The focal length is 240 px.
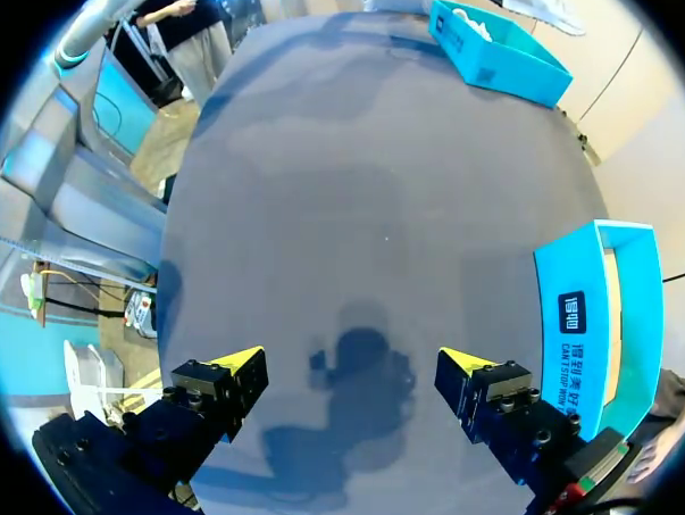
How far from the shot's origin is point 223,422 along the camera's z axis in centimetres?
6.4

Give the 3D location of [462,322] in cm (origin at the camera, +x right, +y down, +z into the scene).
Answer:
(16.1, 8.6, 28.2)

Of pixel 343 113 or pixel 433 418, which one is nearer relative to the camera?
pixel 433 418

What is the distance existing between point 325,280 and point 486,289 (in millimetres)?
226

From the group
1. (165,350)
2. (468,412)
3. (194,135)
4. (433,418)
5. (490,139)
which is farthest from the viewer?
(194,135)

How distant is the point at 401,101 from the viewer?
383mm

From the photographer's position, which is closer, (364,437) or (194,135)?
(364,437)

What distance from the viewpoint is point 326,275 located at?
1.034 feet

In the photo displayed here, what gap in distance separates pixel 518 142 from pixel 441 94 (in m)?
0.188

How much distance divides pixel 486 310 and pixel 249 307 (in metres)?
0.333

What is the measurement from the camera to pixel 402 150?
1.158 feet

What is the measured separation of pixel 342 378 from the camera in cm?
28.1

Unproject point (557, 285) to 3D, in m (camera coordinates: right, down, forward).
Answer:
(0.304, 0.038, 0.235)

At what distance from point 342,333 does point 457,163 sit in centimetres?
31.9

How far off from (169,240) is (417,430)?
50.7cm

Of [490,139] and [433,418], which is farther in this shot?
[490,139]

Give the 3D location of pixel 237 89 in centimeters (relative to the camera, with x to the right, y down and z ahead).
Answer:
(-26.5, -42.2, 44.7)

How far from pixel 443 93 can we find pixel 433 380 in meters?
0.530

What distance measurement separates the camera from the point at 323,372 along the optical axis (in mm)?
285

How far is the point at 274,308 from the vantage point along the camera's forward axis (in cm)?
31.1

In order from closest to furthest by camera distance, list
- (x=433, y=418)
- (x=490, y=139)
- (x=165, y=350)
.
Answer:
1. (x=433, y=418)
2. (x=165, y=350)
3. (x=490, y=139)

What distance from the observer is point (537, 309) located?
27.1cm

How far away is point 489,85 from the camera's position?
1.229ft
